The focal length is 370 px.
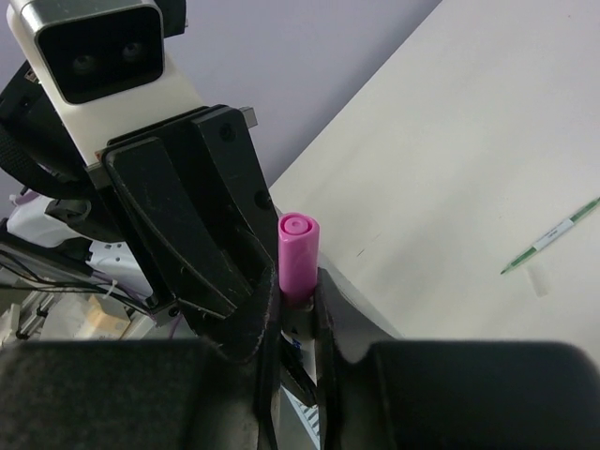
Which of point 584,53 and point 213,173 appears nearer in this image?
point 213,173

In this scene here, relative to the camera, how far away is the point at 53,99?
14.1 cm

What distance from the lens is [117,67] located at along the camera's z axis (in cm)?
13.9

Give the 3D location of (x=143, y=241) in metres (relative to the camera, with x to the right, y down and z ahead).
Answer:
(-0.068, 0.005, 0.155)

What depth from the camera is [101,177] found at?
0.148 metres

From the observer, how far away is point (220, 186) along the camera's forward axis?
15.7 centimetres

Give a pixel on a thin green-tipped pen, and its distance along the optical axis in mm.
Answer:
(551, 235), 414 mm

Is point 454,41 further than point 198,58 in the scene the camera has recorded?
Yes

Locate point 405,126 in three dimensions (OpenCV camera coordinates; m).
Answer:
(0.173, -0.175, 0.625)

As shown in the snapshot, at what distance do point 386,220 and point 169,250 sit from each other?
438mm

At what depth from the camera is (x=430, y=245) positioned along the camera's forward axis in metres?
0.495

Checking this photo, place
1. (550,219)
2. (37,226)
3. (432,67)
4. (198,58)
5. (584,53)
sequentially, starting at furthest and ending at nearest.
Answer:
(432,67), (198,58), (584,53), (550,219), (37,226)

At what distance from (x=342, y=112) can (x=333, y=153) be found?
0.332 feet

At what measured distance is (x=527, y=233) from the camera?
431 millimetres

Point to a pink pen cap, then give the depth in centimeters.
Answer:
(297, 251), 10.7 centimeters

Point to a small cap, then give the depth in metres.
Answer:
(536, 278), 0.403 metres

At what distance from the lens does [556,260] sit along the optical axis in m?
0.401

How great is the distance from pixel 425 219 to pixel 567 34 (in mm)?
344

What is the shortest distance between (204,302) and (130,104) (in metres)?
0.090

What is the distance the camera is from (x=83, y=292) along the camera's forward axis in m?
0.684
